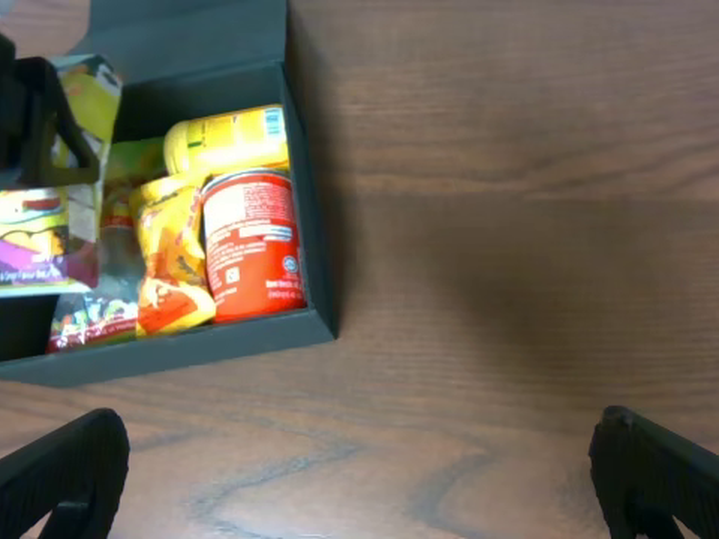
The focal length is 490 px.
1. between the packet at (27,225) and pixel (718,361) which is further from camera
pixel (718,361)
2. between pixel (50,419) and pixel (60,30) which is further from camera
pixel (60,30)
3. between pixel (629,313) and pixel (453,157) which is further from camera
pixel (453,157)
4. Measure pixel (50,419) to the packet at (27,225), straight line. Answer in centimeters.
approximately 15.4 cm
